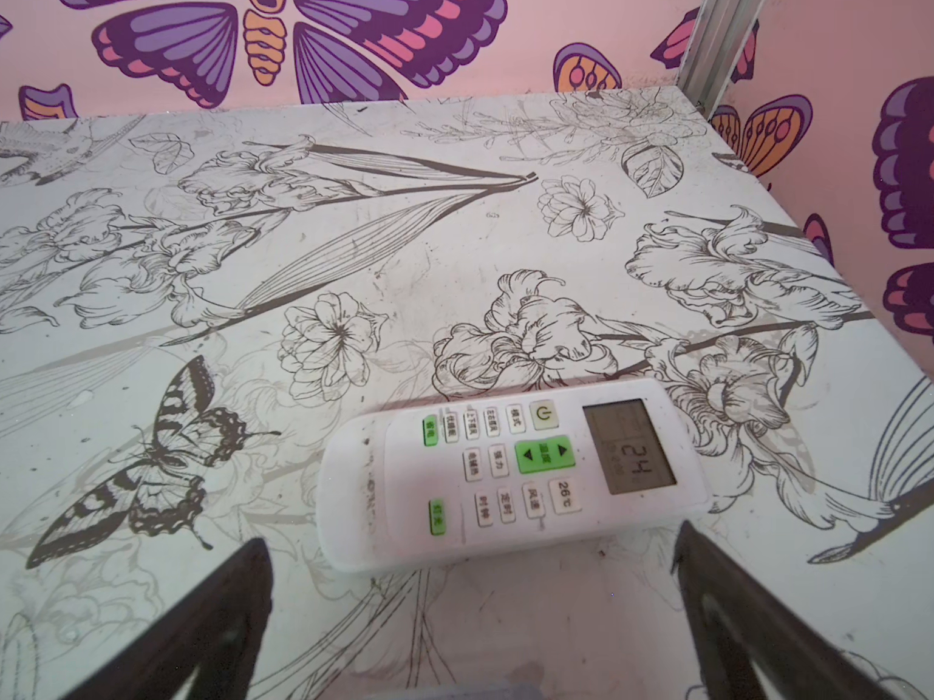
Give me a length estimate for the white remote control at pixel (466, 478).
In the real world, the longest dimension of the white remote control at pixel (466, 478) is about 14.7cm.
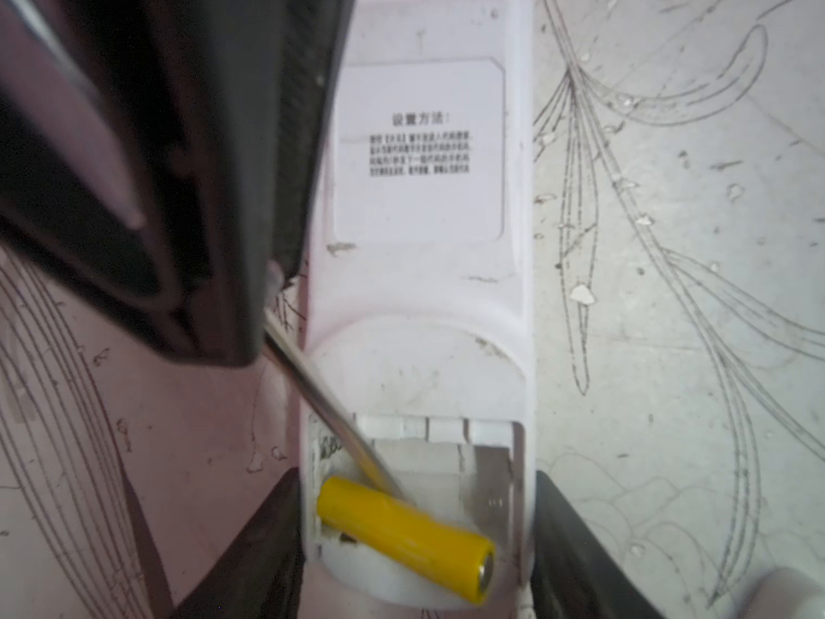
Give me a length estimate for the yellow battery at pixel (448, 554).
In the real world, the longest dimension of the yellow battery at pixel (448, 554) is about 4.0cm.
